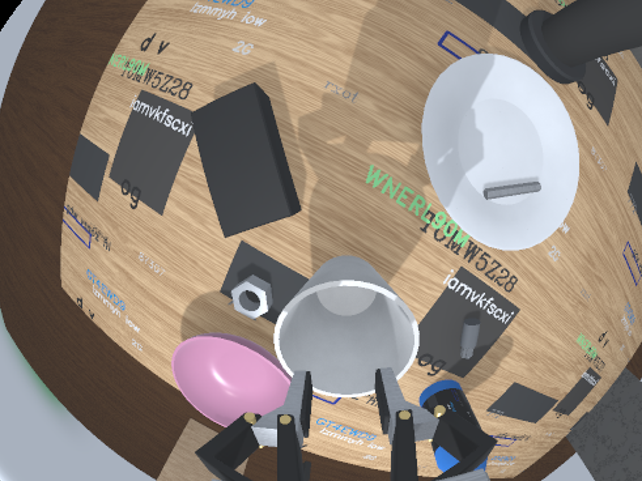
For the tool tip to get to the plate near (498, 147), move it 14 centimeters right, 14 centimeters up and 10 centimeters forward.
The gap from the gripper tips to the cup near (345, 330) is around 9 centimeters.
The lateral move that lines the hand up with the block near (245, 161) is 6 centimeters left.
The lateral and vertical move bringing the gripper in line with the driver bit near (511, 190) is 15 centimeters right and 10 centimeters up.
